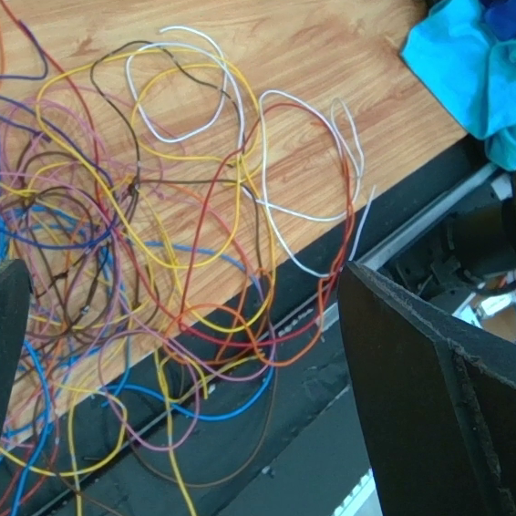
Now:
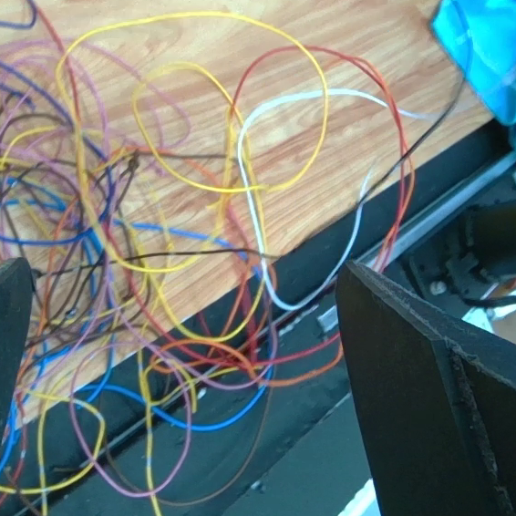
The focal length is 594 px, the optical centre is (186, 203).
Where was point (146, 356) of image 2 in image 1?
[161, 355]
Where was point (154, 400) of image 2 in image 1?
[172, 397]
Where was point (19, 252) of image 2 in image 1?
[45, 269]
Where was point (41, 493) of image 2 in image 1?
[75, 477]
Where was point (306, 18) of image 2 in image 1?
[285, 56]
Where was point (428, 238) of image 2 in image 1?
[413, 244]
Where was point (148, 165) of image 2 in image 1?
[151, 191]
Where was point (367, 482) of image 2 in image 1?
[370, 474]
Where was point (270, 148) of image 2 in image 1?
[258, 171]
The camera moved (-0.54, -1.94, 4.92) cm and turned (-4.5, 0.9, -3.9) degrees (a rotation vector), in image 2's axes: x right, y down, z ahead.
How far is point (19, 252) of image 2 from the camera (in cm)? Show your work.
Match in image 1: (45, 269)
Lens distortion: small
Corrected for the turn = (45, 269) rotated by (4.5, -0.9, 3.9) degrees = (33, 212)
Parallax in y = 212 - 252 = -40 px
Pixels from centre = 212 - 203 = 9 px
Depth = (focal length × move down - pixels from centre × move ahead) / parallax = (594 × (-1.94) - 9 × 4.92) / (-40) = (-1152.36 - 44.28) / (-40) = -1196.64 / (-40) = 29.9 cm
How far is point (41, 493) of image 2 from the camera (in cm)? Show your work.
Match in image 1: (75, 477)
Lens distortion: small
Corrected for the turn = (75, 477) rotated by (4.5, -0.9, 3.9) degrees = (53, 415)
Parallax in y = 415 - 493 = -78 px
Pixels from centre = 415 - 203 = 212 px
Depth = (focal length × move down - pixels from centre × move ahead) / parallax = (594 × (-1.94) - 212 × 4.92) / (-78) = (-1152.36 - 1043.04) / (-78) = -2195.4 / (-78) = 28.1 cm
